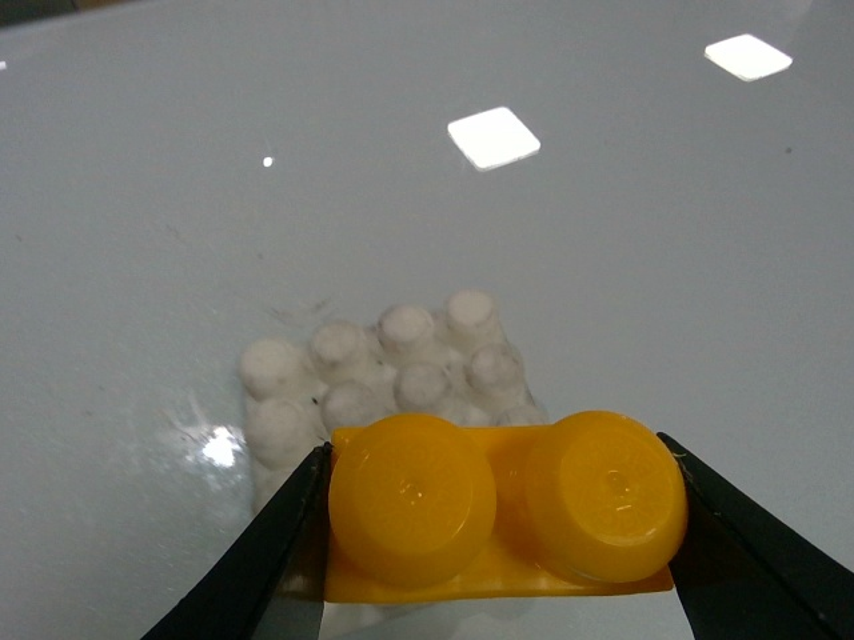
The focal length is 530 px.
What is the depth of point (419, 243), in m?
0.308
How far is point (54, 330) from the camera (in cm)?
27.5
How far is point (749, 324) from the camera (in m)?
0.277
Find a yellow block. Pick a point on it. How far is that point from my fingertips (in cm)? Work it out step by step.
Where the fingertips would meet: at (474, 440), depth: about 10.2 cm
Yellow block: at (570, 507), depth: about 7.8 cm
Forward = object depth - fingertip depth = 7.8 - 10.2 = -2.4 cm
Right of the fingertips: about 1.2 cm
Down from the fingertips: about 0.5 cm
Distance = sqrt(forward^2 + right^2 + down^2) = sqrt((-2.4)^2 + 1.2^2 + 0.5^2) = 2.7 cm
